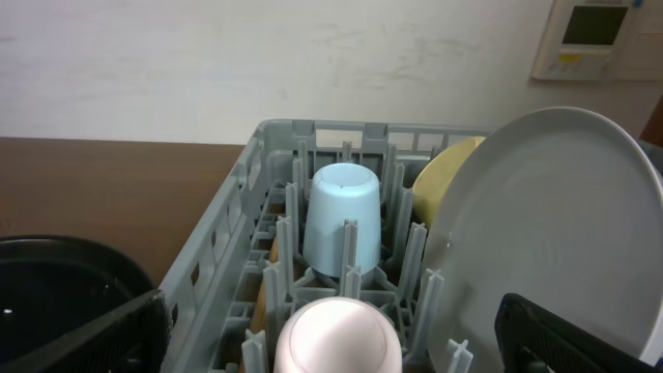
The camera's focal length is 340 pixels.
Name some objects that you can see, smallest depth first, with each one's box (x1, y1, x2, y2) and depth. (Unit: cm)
- pink cup: [275, 297, 402, 373], 16.0 cm
- white plate: [424, 108, 663, 372], 19.5 cm
- light blue cup: [304, 163, 381, 277], 27.8 cm
- gray plastic dish rack: [160, 120, 489, 373], 28.9 cm
- black round plate: [0, 236, 153, 364], 31.0 cm
- yellow bowl: [412, 137, 485, 229], 35.1 cm
- white wall intercom: [531, 0, 663, 81], 53.6 cm

